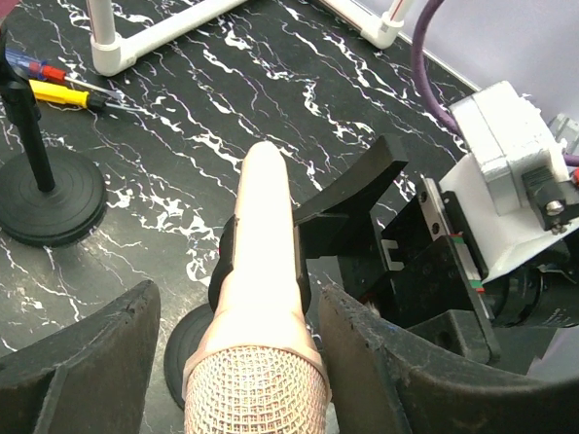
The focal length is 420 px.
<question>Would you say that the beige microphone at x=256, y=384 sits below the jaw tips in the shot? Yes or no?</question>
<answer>Yes.</answer>
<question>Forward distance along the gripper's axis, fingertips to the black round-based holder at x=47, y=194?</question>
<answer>21.8 centimetres.</answer>
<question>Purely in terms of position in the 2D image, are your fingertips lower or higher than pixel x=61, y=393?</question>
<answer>Higher.</answer>
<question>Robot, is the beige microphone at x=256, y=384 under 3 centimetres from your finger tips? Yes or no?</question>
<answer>No.</answer>
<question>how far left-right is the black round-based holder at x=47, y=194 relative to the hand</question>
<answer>Left: 19.4 centimetres.</answer>
